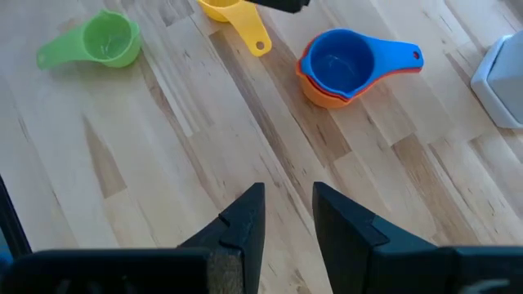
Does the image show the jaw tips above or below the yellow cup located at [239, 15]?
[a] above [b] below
[b] below
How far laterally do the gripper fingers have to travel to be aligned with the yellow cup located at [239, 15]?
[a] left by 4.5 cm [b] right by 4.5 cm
[a] left by 4.5 cm
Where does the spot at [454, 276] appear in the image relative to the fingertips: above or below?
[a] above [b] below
[b] below
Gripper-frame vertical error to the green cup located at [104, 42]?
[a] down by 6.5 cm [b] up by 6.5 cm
[b] up by 6.5 cm
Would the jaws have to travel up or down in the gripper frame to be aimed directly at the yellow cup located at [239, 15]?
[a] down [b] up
[b] up
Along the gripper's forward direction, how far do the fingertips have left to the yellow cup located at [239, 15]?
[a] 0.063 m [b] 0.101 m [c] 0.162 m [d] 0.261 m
[d] 0.261 m
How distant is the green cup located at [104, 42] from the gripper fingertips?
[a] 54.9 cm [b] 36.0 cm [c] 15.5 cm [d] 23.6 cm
[b] 36.0 cm
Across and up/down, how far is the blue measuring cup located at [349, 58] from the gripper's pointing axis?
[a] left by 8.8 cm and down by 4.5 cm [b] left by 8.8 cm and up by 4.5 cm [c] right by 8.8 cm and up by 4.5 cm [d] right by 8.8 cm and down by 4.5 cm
[c] right by 8.8 cm and up by 4.5 cm
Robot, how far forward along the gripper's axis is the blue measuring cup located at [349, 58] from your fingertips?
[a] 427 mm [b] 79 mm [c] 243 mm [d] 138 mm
[c] 243 mm
